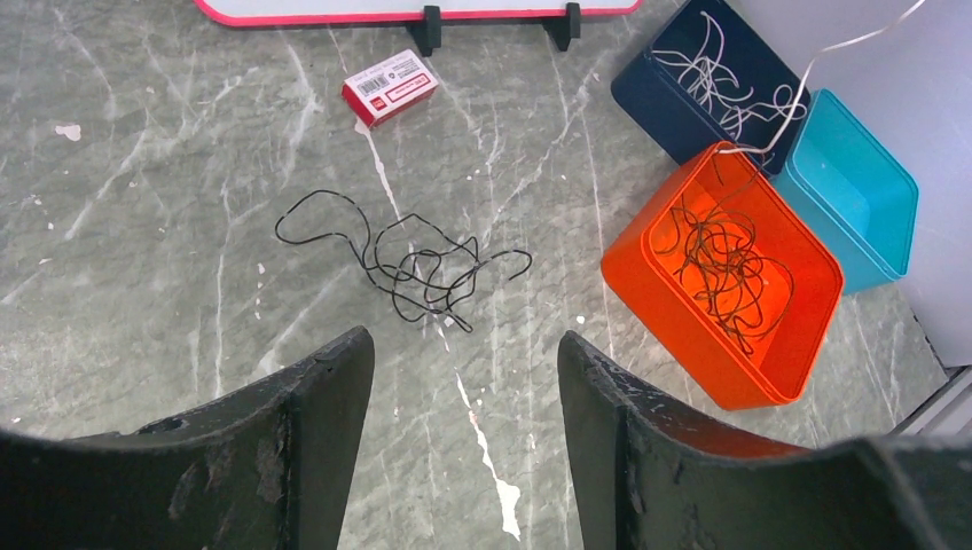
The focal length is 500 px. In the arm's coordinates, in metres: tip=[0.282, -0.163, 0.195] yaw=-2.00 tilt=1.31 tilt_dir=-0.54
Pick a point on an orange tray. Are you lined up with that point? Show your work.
Orange tray: at (758, 378)
Where the gripper would land, going straight down: (354, 413)
Gap right in the image ≈ 0.296 m
Gap up in the image ≈ 0.039 m
Image right, in the arm's axes = (cos(yaw), sin(yaw)) = (cos(-2.00), sin(-2.00)) = (-0.416, -0.909)
Image up, in the arm's axes = (-sin(yaw), cos(yaw)) = (0.909, -0.416)
Move = gap right × image right + gap up × image up = 0.296 × (-0.416, -0.909) + 0.039 × (0.909, -0.416) = (-0.088, -0.285) m
Goal = tip + move = (0.282, -0.163) + (-0.088, -0.285) = (0.194, -0.448) m
Length of the move = √((-0.088)² + (-0.285)²) = 0.298 m
Lined up (within 0.02 m)? 0.298 ≥ 0.02, so no
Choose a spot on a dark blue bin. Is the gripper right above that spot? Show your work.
Dark blue bin: at (656, 100)
Where the gripper would land, going straight down: (354, 413)
Gap right in the image ≈ 0.247 m
Gap up in the image ≈ 0.308 m
Image right, in the arm's axes = (cos(yaw), sin(yaw)) = (cos(-2.00), sin(-2.00)) = (-0.416, -0.909)
Image up, in the arm's axes = (-sin(yaw), cos(yaw)) = (0.909, -0.416)
Move = gap right × image right + gap up × image up = 0.247 × (-0.416, -0.909) + 0.308 × (0.909, -0.416) = (0.177, -0.353) m
Goal = tip + move = (0.282, -0.163) + (0.177, -0.353) = (0.459, -0.516) m
Length of the move = √(0.177² + (-0.353)²) = 0.395 m
Lined up (within 0.02 m)? 0.395 ≥ 0.02, so no
